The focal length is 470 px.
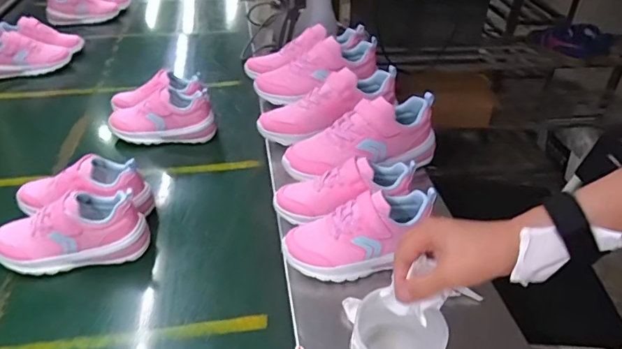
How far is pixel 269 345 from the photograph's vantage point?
22.56 inches

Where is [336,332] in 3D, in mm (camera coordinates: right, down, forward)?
(31, 190, 569)

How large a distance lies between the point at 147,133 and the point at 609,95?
5.735ft

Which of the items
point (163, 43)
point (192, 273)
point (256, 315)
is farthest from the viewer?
point (163, 43)

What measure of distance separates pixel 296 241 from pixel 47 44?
0.930 meters

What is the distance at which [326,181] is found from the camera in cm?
67.7

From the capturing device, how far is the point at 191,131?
2.996 feet

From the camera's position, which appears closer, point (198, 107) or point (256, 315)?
point (256, 315)

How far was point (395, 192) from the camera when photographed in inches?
25.86

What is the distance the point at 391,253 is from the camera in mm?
611

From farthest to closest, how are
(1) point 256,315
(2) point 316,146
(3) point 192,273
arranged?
(2) point 316,146 > (3) point 192,273 > (1) point 256,315

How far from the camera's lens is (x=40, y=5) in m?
1.498

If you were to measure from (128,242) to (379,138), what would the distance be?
41.1 cm

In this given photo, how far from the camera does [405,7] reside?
4.687 feet

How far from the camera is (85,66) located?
4.190 feet

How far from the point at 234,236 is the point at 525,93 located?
1618 mm

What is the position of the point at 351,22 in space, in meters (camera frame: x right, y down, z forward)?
(0.125, -0.464, 1.449)

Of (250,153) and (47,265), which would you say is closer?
(47,265)

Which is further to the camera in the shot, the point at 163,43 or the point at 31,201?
the point at 163,43

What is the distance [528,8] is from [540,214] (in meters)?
1.805

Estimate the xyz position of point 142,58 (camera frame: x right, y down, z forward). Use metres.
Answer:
(-0.486, -0.336, 1.371)

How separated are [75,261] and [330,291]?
0.351 metres

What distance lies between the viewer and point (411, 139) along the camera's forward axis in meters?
0.774
